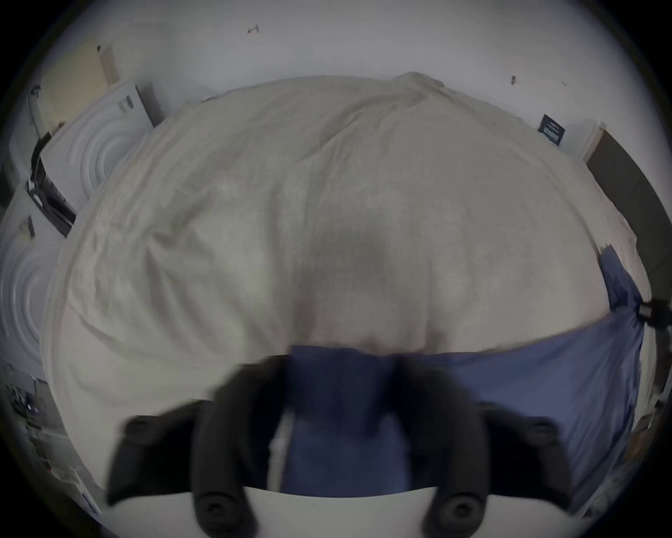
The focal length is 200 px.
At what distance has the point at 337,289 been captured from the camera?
120mm

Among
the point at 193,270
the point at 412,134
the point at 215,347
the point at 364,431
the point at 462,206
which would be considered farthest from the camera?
the point at 412,134

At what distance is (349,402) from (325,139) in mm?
239

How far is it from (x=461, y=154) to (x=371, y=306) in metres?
0.234

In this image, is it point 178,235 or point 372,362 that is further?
point 178,235

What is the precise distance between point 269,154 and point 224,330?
180mm

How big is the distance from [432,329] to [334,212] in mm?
105

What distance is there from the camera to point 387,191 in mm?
155

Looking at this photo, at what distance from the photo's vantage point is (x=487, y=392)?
0.286ft

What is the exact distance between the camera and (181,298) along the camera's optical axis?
11.7cm

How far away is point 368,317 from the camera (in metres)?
0.113

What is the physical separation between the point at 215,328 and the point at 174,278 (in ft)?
0.194

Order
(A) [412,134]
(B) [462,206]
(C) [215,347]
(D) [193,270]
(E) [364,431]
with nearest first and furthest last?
(E) [364,431]
(C) [215,347]
(D) [193,270]
(B) [462,206]
(A) [412,134]

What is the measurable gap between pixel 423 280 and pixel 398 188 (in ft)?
0.279

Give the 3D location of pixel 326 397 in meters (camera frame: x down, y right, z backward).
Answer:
(0.066, -0.005, -0.090)

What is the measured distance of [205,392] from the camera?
0.302ft

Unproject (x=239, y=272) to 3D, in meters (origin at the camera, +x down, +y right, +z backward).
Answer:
(0.002, -0.065, -0.125)

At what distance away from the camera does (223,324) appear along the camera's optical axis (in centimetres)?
11.0

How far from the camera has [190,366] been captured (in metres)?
0.098

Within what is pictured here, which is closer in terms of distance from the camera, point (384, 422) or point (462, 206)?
point (384, 422)

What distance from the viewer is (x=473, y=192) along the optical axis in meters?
0.162

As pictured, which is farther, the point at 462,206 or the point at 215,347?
the point at 462,206

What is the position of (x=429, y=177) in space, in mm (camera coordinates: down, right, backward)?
(-89, 90, -167)
